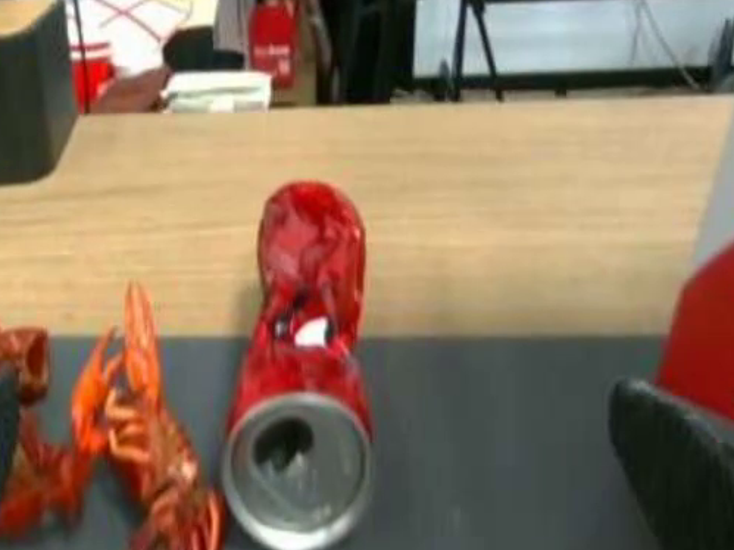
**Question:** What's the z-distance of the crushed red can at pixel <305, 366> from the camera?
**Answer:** Depth: 25.5 centimetres.

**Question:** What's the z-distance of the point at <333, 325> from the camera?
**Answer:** Depth: 27.8 centimetres.

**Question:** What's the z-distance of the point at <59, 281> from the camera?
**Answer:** Depth: 39.7 centimetres.

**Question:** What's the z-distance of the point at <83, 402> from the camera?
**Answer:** Depth: 28.5 centimetres.

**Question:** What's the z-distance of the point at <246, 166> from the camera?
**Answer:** Depth: 50.1 centimetres.

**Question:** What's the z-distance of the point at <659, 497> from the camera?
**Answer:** Depth: 11.5 centimetres.

